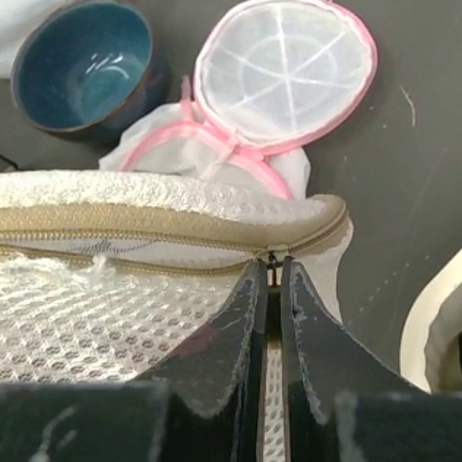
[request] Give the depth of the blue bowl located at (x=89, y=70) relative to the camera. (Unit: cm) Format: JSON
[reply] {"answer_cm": 56.1}
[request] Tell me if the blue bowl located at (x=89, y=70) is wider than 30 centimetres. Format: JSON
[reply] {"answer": false}
